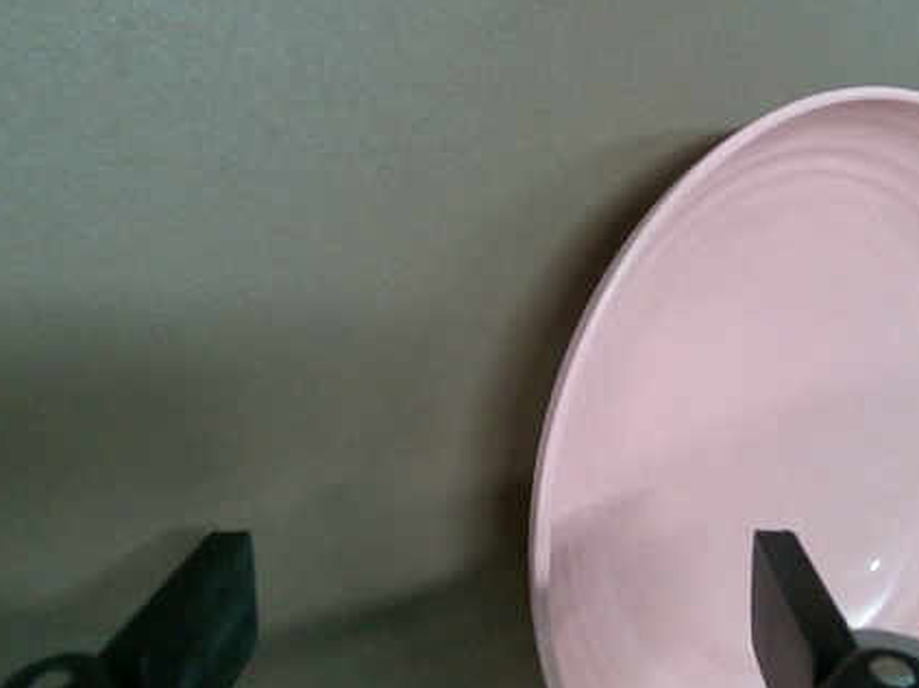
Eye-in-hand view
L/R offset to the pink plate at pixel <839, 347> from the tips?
right: 88 millimetres
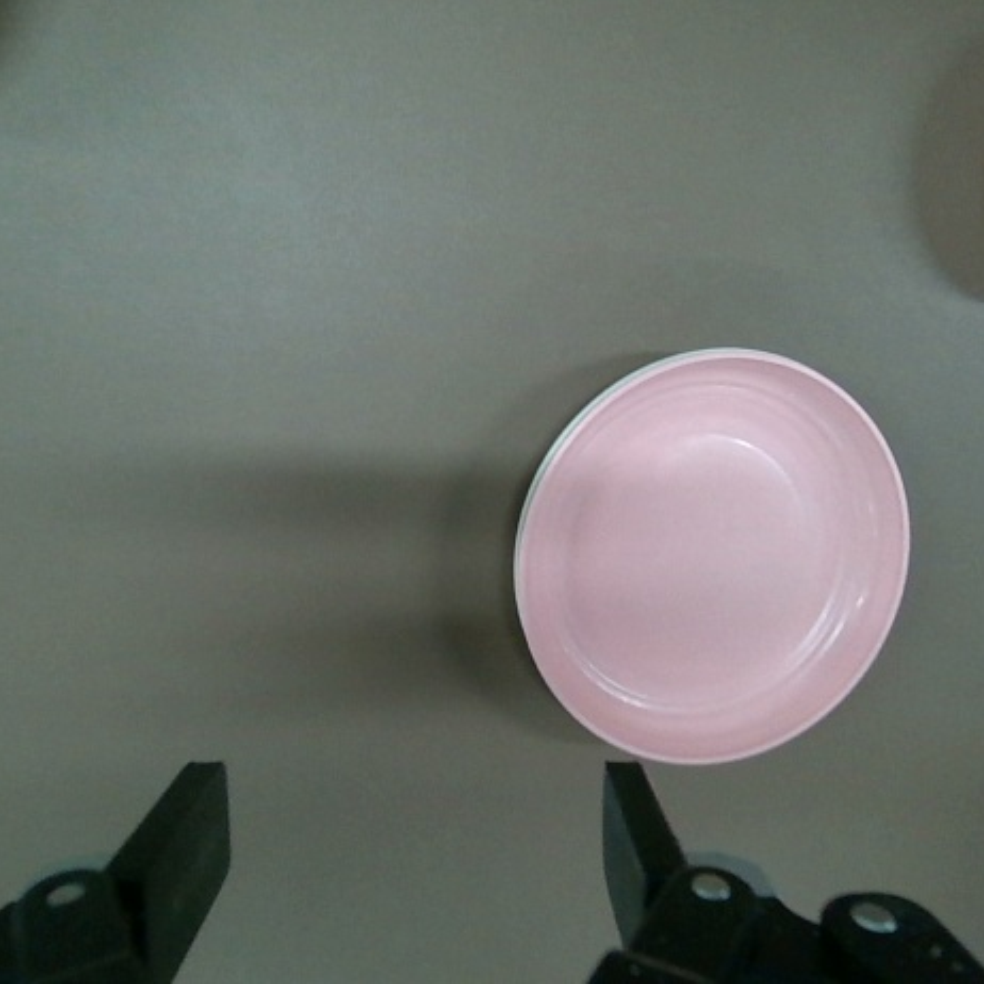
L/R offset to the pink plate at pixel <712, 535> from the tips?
right: 131 millimetres
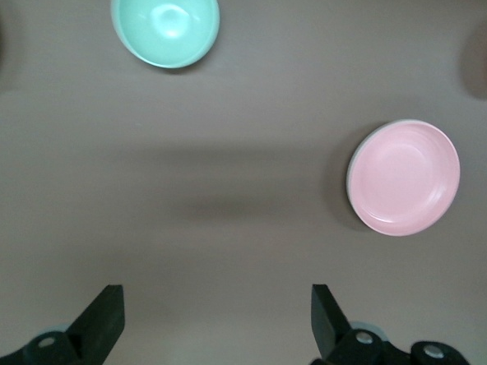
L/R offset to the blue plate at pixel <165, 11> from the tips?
left: 96 millimetres
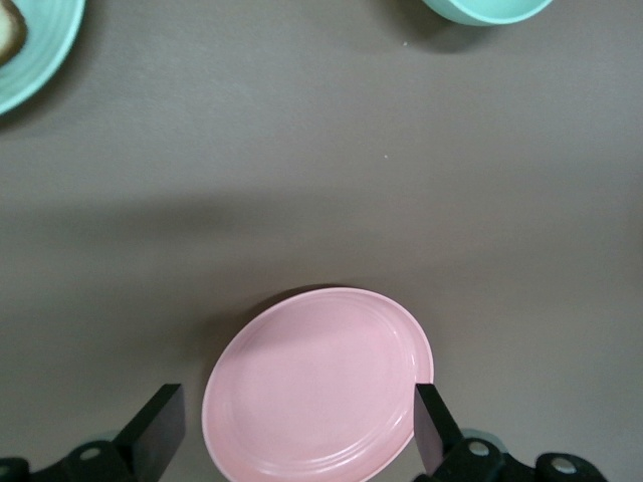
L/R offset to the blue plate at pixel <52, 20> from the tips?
left: 144 millimetres
